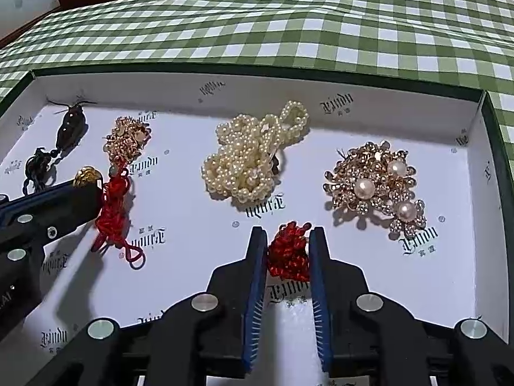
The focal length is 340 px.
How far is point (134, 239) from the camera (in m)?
0.15
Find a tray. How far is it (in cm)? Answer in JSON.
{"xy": [459, 270], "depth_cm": 12.4}
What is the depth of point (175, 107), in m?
0.20
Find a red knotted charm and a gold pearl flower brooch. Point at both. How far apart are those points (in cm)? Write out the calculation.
Red knotted charm: pixel (286, 255), depth: about 12.0 cm
Gold pearl flower brooch: pixel (371, 178), depth: about 14.8 cm
Difference across the image: about 4.6 cm
Depth difference = 14.8 - 12.0 = 2.8 cm
Total distance = sqrt(difference across the image^2 + depth difference^2) = sqrt(4.6^2 + 2.8^2) = 5.4 cm
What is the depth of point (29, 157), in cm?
19.6
